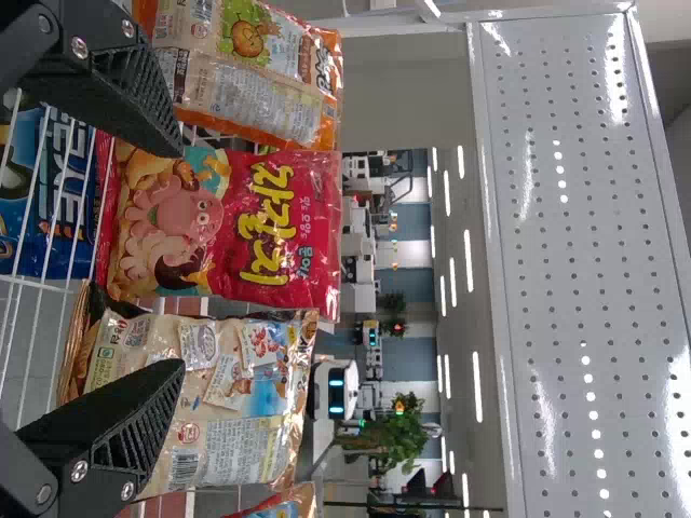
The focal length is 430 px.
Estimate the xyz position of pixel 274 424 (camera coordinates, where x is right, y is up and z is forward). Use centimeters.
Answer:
(-6.2, -13.8, 34.8)

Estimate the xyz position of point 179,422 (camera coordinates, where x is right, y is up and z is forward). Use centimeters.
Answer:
(-12.8, -12.5, 31.7)

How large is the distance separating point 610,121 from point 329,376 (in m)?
4.105

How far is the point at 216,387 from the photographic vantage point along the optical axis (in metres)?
0.332

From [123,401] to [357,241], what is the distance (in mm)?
7019

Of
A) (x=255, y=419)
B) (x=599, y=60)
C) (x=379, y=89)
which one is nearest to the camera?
(x=255, y=419)

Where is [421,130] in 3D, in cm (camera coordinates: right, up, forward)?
(37.6, 67.0, 224.6)

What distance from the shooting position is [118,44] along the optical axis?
11.4cm

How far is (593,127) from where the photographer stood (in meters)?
0.435

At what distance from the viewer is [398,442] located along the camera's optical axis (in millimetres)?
6589

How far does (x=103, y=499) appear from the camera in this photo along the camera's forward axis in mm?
96

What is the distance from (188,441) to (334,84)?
38.8 centimetres

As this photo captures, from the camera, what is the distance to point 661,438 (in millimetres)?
359

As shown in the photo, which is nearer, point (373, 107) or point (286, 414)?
point (286, 414)

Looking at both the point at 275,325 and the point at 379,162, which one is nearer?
the point at 275,325

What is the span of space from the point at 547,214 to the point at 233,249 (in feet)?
1.001

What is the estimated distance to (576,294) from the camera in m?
0.401

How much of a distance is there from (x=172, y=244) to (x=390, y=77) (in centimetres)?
180.9

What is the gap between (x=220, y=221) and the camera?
0.366 metres

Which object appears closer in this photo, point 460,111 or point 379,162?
point 460,111

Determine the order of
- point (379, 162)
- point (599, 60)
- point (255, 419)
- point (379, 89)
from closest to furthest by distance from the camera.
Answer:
point (255, 419)
point (599, 60)
point (379, 89)
point (379, 162)

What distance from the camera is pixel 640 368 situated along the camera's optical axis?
0.377 metres

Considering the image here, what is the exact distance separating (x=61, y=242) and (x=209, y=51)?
0.226 meters
